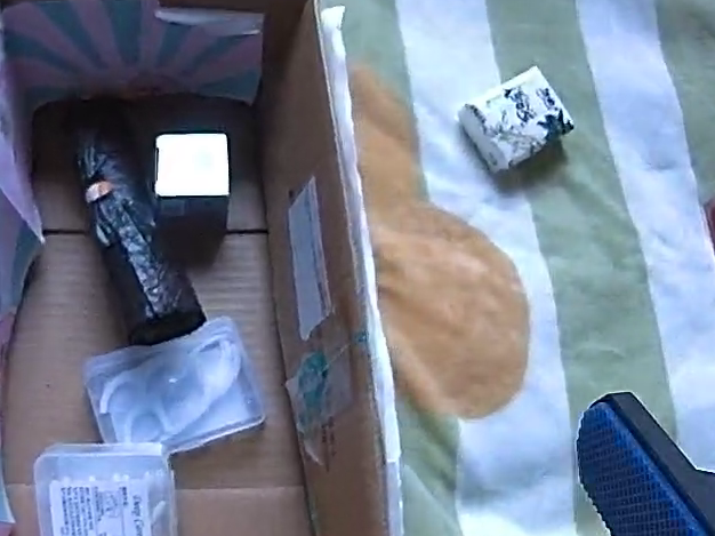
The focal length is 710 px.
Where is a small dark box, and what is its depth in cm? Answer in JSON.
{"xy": [192, 174], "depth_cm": 37.3}
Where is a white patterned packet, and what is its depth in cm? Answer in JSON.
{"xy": [517, 120], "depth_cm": 43.8}
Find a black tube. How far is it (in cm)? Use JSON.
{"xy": [127, 229], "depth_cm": 35.9}
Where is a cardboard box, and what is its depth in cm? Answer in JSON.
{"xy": [344, 297], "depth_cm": 28.6}
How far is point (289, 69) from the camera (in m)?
0.37
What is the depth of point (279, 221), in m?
0.37
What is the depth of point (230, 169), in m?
0.41
